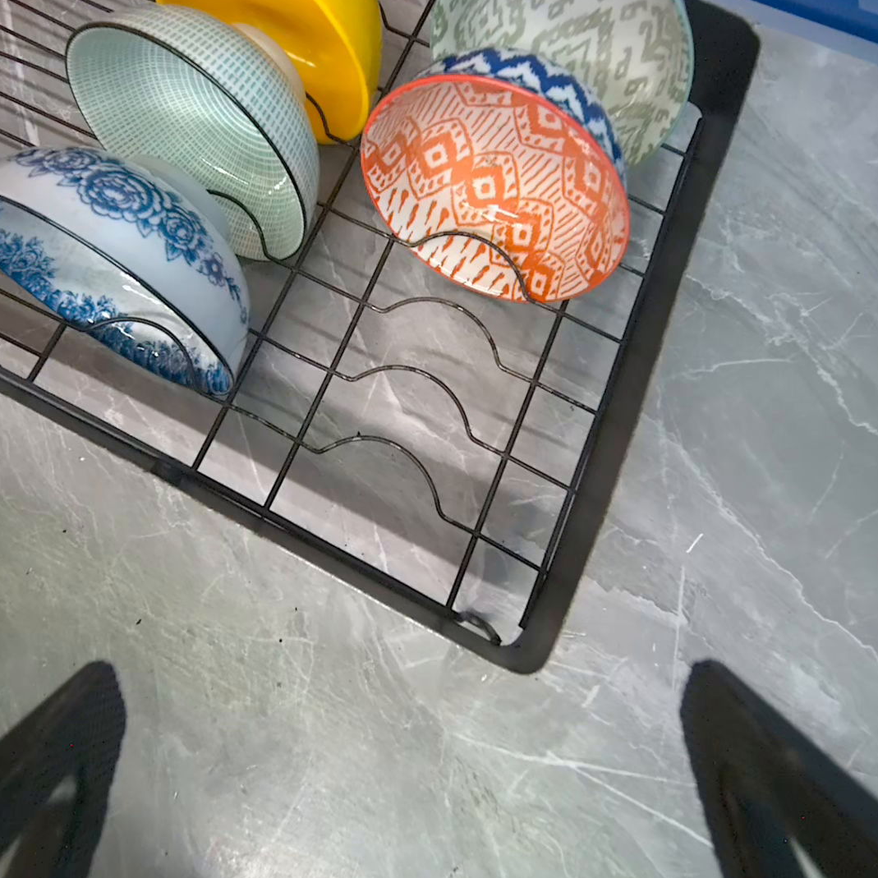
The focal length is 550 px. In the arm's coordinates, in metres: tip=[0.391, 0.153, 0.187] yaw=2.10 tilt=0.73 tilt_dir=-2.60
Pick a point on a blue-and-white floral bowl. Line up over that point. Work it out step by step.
Blue-and-white floral bowl: pixel (98, 237)
Where the gripper would land: (408, 589)
Gap right in the image ≈ -0.097 m
Gap up in the image ≈ 0.109 m
Image right, in the arm's axes = (cos(yaw), sin(yaw)) = (cos(2.10), sin(2.10)) = (-0.505, 0.863)
Image up, in the arm's axes = (-sin(yaw), cos(yaw)) = (-0.863, -0.505)
Move = gap right · image right + gap up · image up = -0.097 · (-0.505, 0.863) + 0.109 · (-0.863, -0.505) = (-0.045, -0.139) m
New position = tip + move = (0.391, 0.153) + (-0.045, -0.139) = (0.346, 0.014) m
Distance to move = √((-0.045)² + (-0.139)²) = 0.146 m
Lined up already (within 0.02 m)? 0.146 ≥ 0.02, so no
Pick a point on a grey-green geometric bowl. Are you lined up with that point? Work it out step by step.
Grey-green geometric bowl: pixel (181, 94)
Where the gripper would land: (408, 589)
Gap right in the image ≈ -0.109 m
Gap up in the image ≈ 0.216 m
Image right, in the arm's axes = (cos(yaw), sin(yaw)) = (cos(2.10), sin(2.10)) = (-0.505, 0.863)
Image up, in the arm's axes = (-sin(yaw), cos(yaw)) = (-0.863, -0.505)
Move = gap right · image right + gap up · image up = -0.109 · (-0.505, 0.863) + 0.216 · (-0.863, -0.505) = (-0.131, -0.203) m
New position = tip + move = (0.391, 0.153) + (-0.131, -0.203) = (0.260, -0.050) m
Distance to move = √((-0.131)² + (-0.203)²) = 0.242 m
Lined up (within 0.02 m)? 0.242 ≥ 0.02, so no
